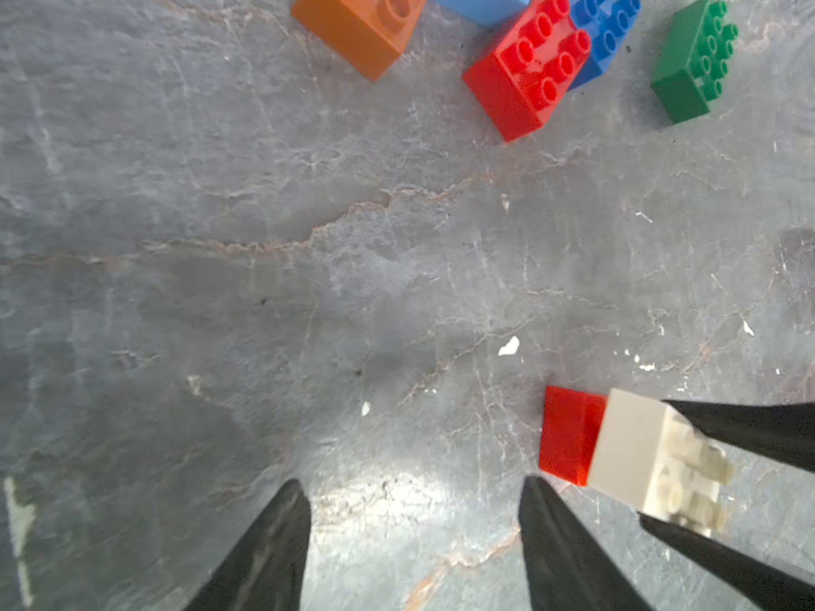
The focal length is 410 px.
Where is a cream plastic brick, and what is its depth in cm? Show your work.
Pixel: (657, 465)
Edges: (647, 514), (682, 415)
Size in the image = √((682 - 647)² + (514 - 415)²) = 105 px
True size ≈ 3.1 cm
Depth = focal length × true size / size in the image = 410 × 3.1 / 105 = 12.1 cm
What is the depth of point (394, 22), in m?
0.118
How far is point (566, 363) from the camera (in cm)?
18.0
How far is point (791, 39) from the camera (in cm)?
36.9
